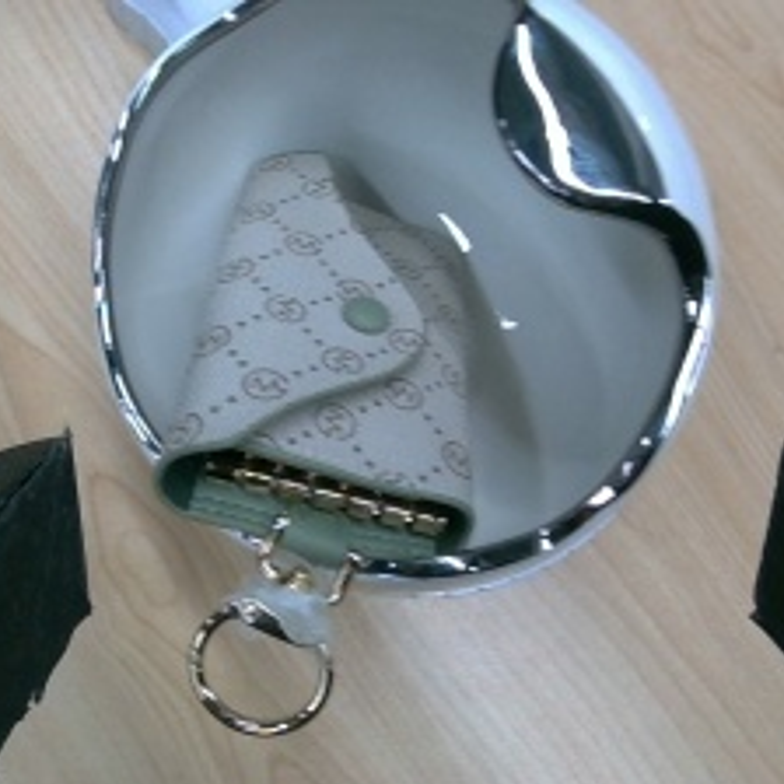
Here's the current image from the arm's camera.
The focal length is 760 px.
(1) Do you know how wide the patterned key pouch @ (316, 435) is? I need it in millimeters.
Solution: 59 mm or so.
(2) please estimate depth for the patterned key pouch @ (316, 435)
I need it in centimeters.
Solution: That's 14.7 cm.
